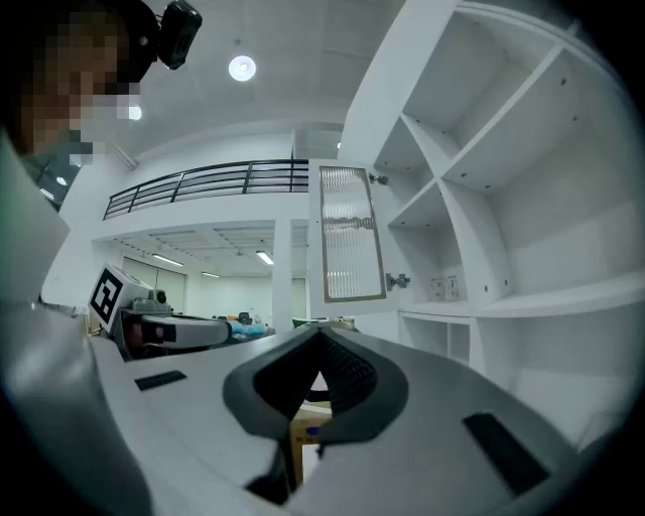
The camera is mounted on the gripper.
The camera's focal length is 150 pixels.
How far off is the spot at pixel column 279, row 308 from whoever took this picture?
about 171.5 cm
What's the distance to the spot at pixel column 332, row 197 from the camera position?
about 56.8 cm
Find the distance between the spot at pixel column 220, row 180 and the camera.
about 221.5 cm
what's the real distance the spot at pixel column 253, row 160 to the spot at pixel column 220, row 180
about 70.5 cm
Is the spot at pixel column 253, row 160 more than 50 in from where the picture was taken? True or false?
true
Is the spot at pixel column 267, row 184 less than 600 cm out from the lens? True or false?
true
